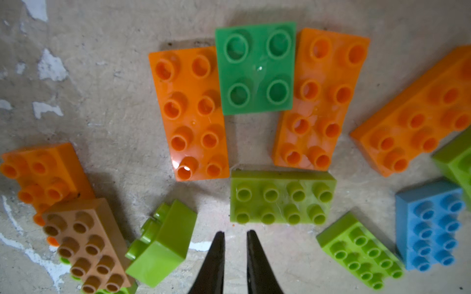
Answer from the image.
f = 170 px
[INFO] breadth of the small lime brick near 163,244: 28 mm
[INFO] depth to the small lime brick near 163,244: 85 mm
[INFO] straight-line distance the small lime brick near 163,244 to the dark green square near 255,67: 91 mm
